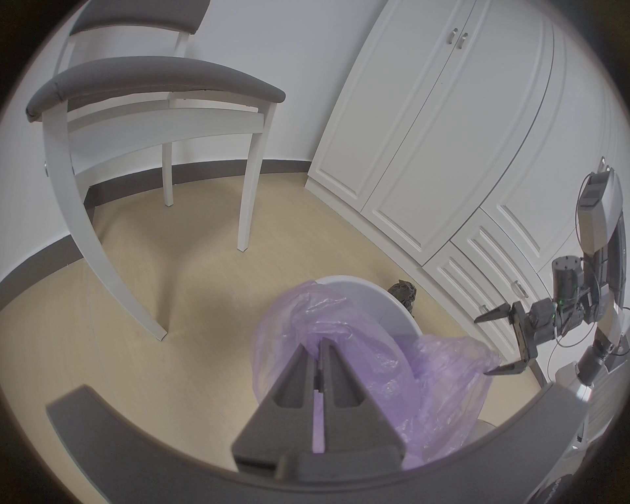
- estimated depth of pixel [311, 234] (metres): 0.709
- pixel [160, 228] camera depth (metres): 0.438
- farther from viewpoint pixel [445, 251] vs pixel [190, 302]: pixel [445, 251]
- range pixel [363, 213] to pixel [445, 251] (metres): 0.424
